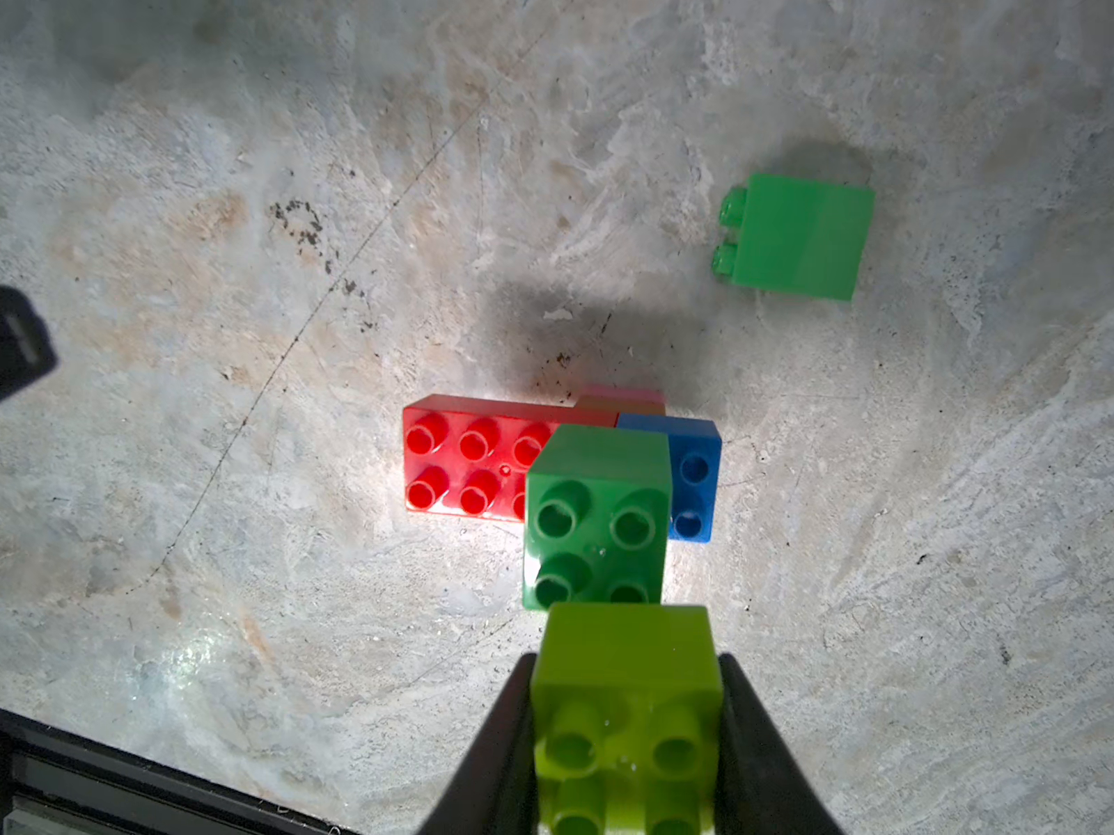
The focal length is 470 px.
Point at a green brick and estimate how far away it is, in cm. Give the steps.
Location: (625, 682)
Edge pixels: (533, 718), (718, 718)
Size in pixels = 718 - 533 = 185 px
Real size ≈ 3.0 cm
Distance = focal length × real size / size in pixels = 470 × 3.0 / 185 = 7.6 cm
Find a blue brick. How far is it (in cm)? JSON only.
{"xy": [695, 439], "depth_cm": 13.6}
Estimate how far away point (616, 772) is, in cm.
7.7
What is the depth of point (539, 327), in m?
0.190
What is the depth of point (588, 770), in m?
0.074
